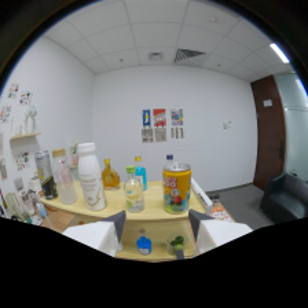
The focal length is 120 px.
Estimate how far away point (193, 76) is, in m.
1.804
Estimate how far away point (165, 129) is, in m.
1.978
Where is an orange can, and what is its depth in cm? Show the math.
Position in the image: (176, 187)
Opposite edges: (164, 186), (190, 186)
Size in pixels = 190 - 164 = 26 px
True size ≈ 4.8 cm
Depth = focal length * true size / size in pixels = 120 * 4.8 / 26 = 22.2 cm
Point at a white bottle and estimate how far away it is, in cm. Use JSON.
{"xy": [90, 176], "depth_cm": 21.3}
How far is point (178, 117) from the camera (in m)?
1.942
